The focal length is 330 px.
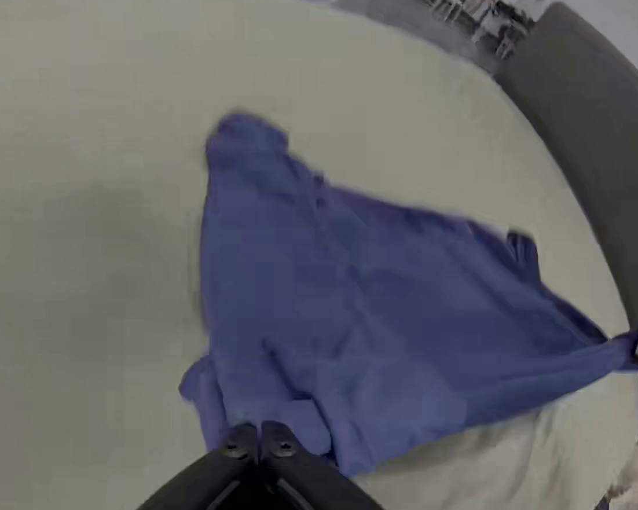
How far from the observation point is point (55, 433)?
17.6cm

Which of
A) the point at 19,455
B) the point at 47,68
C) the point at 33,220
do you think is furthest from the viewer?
the point at 47,68

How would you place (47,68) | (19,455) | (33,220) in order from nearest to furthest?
(19,455) < (33,220) < (47,68)

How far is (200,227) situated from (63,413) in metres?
0.22

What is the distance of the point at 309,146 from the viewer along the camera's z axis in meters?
0.45

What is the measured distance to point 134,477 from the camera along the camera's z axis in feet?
0.62

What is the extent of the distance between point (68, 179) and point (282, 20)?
657mm

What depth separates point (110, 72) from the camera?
38.8 centimetres

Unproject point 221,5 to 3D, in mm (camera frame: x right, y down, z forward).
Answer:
(-201, -610, 630)

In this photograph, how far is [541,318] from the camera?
1.549 feet

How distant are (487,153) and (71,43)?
89.0 centimetres

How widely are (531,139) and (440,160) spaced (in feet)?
2.24

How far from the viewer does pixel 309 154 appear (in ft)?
1.45

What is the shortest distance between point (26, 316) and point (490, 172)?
81.0 centimetres

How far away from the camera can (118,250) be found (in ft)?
0.90

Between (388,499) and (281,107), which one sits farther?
(281,107)

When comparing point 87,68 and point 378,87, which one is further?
point 378,87

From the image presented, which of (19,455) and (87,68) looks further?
(87,68)

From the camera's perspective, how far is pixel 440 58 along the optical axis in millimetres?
1003

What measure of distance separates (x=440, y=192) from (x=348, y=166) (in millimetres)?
176

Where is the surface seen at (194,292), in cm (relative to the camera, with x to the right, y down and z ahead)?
(-11.4, 3.4, 28.8)

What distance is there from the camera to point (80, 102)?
33.9 centimetres

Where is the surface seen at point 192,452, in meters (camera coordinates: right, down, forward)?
(-0.097, 0.160, 0.220)
